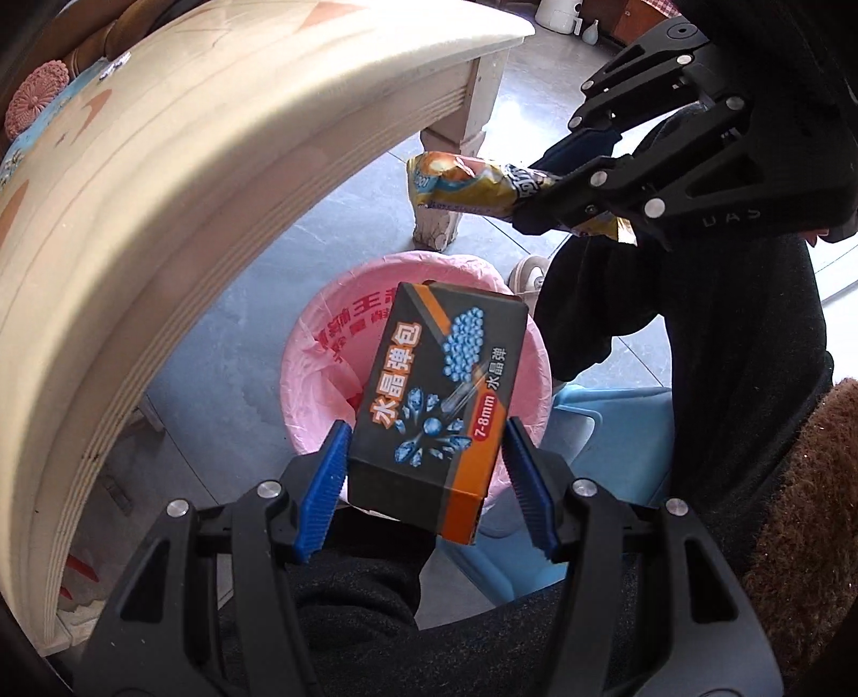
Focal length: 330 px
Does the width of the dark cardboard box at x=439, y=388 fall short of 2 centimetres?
nope
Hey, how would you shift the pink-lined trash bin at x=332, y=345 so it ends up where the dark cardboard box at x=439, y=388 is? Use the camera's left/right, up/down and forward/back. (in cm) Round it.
right 12 centimetres, then down 1 centimetre, then back 26 centimetres
